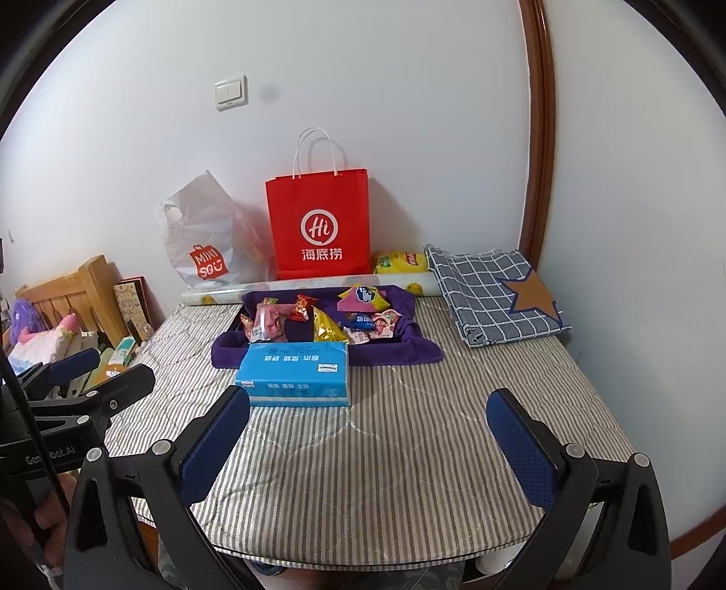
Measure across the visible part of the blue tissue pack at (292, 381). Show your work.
Actual size ≈ 9.3 cm
Edges: (292, 342), (292, 407)
Size in pixels = 407 − 342 = 65 px
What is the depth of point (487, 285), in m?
0.597
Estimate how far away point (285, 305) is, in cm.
46.7
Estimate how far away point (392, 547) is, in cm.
20.7
